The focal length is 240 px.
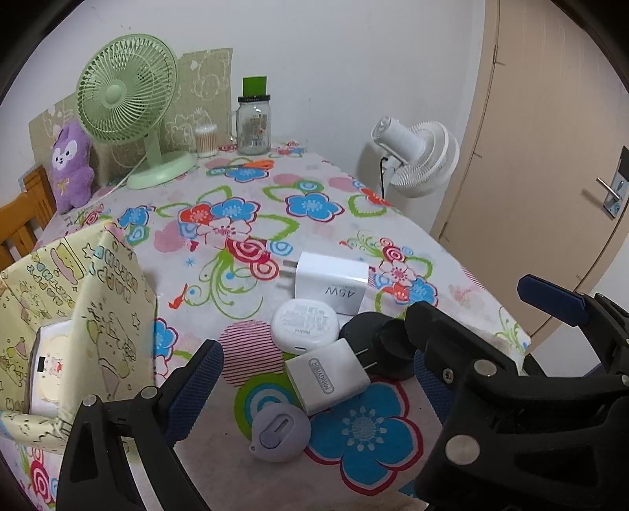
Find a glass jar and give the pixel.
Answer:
[254,126]

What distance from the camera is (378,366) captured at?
0.165 metres

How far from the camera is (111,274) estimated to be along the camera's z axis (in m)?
0.115

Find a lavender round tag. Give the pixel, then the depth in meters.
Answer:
(281,432), 0.129 meters

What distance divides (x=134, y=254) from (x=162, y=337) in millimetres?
75

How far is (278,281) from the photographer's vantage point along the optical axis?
0.231 meters

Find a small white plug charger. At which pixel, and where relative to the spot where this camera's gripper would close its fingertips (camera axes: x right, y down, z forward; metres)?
[326,377], offset (0.007, 0.031, 0.014)

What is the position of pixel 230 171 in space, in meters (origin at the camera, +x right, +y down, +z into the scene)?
(-0.166, -0.198, 0.414)

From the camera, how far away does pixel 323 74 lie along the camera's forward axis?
20.31 inches

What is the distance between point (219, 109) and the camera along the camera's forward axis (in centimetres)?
47.5

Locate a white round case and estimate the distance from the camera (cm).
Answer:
[305,322], 17.9 cm

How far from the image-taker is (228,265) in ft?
0.788

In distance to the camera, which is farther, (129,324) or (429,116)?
(429,116)

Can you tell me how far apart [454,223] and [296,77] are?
105.0cm

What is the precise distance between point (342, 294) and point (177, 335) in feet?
0.477

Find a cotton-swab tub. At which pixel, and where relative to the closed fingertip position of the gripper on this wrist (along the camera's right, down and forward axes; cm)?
(206,140), offset (-25.4, -34.7, 32.5)

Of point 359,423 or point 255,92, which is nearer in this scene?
point 359,423

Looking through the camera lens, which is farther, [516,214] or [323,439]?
[516,214]

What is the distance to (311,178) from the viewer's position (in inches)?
15.84

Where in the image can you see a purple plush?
(73,165)

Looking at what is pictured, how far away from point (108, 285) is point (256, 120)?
462mm

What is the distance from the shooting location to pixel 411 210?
113.3 centimetres

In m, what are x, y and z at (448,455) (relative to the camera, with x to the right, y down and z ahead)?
(0.025, 0.034, 0.031)
